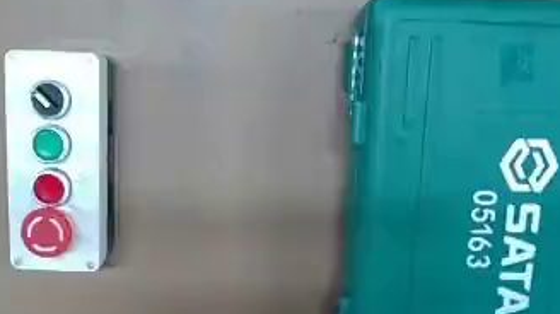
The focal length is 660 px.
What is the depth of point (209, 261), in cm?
59.1
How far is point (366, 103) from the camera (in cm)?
50.0
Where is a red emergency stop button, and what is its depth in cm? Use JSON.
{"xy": [48, 227], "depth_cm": 49.9}
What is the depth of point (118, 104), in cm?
56.1
